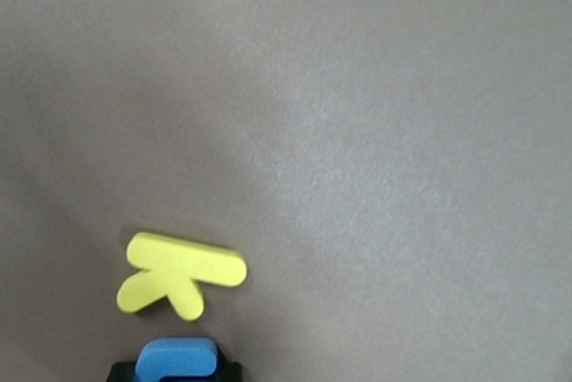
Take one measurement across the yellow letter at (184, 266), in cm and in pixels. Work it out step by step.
Real size ≈ 2.1 cm
Edge pixels: (176, 313), (190, 241)
Apparent size = √((190 - 176)² + (313 - 241)²) = 73 px
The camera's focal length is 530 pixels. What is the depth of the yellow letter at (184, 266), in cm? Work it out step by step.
Depth = focal length · real size / apparent size = 530 · 2.1 / 73 = 15.2 cm
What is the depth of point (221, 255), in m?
0.145
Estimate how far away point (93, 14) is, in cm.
14.2
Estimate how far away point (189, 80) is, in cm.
14.5
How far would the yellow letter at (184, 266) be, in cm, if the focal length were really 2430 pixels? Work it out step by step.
Depth = focal length · real size / apparent size = 2430 · 2.1 / 73 = 69.9 cm
